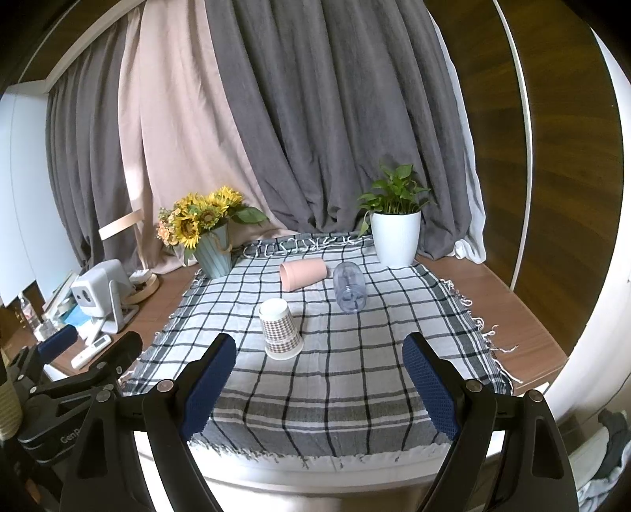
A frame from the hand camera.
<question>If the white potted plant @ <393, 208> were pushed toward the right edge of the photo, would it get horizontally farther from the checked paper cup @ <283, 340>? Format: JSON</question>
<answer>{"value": "yes"}</answer>
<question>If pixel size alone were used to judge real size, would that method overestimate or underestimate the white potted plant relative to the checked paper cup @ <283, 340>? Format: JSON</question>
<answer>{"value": "underestimate"}</answer>
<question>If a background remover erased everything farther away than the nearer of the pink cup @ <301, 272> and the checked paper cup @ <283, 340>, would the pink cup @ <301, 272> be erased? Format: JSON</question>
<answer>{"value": "yes"}</answer>
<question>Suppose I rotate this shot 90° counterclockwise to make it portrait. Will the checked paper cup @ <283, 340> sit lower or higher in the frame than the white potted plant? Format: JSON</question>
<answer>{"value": "lower"}</answer>
